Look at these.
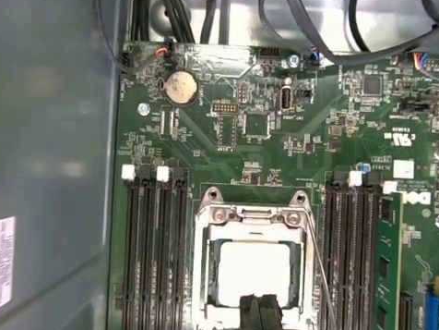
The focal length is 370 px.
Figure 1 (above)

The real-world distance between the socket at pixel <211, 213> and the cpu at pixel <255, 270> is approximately 44 millimetres.
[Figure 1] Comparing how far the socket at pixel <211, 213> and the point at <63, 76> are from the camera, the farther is the socket at pixel <211, 213>.
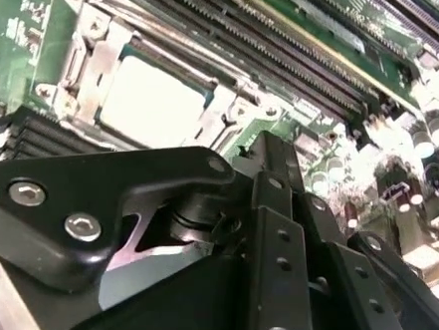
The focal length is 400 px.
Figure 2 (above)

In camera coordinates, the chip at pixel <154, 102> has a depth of 180 millimetres.
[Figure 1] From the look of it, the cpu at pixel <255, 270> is 223 millimetres from the camera.
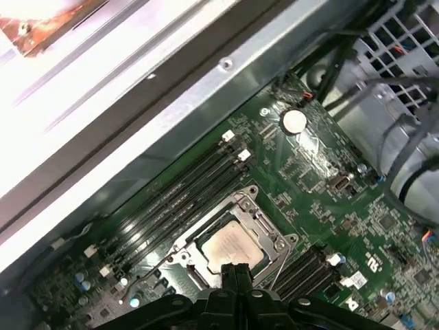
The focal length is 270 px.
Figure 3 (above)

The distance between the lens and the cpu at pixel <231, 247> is 230 millimetres.
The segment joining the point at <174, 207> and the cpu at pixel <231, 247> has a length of 60 millimetres.
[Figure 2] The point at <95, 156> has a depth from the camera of 93 millimetres.
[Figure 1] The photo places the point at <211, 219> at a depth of 227 millimetres.
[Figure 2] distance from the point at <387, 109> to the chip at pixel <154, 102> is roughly 99 millimetres
